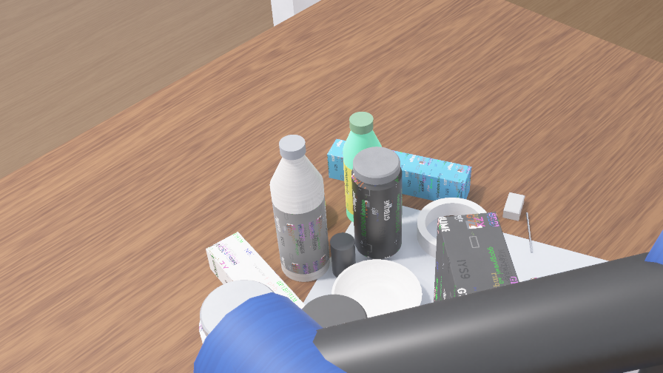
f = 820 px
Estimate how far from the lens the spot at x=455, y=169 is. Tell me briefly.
I'd say 1.123 meters.
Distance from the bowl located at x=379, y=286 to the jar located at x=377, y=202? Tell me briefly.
Looks like 0.114 meters.
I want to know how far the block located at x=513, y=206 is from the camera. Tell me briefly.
The block located at x=513, y=206 sits about 1.108 meters away.
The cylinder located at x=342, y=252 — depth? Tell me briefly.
The camera is 1.014 meters from the cylinder located at x=342, y=252.
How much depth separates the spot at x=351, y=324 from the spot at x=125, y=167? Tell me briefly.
It's 0.642 meters farther away.
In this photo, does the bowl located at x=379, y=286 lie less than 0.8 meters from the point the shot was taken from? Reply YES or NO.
NO
